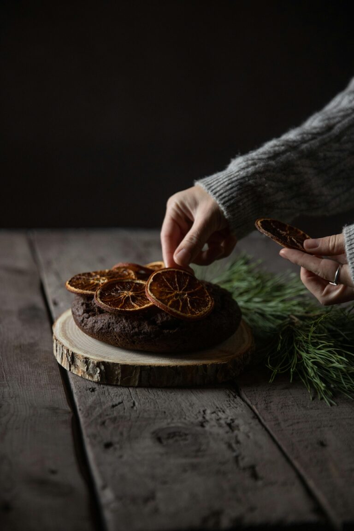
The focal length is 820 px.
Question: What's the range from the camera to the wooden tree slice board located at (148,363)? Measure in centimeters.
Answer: 84.5 centimeters

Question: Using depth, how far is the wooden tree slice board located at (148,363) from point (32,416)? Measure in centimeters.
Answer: 13.2 centimeters

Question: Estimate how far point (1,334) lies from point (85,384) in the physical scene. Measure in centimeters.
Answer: 17.2 centimeters

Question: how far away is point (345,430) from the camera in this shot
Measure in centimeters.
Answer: 79.5 centimeters

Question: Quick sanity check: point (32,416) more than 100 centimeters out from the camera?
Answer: no

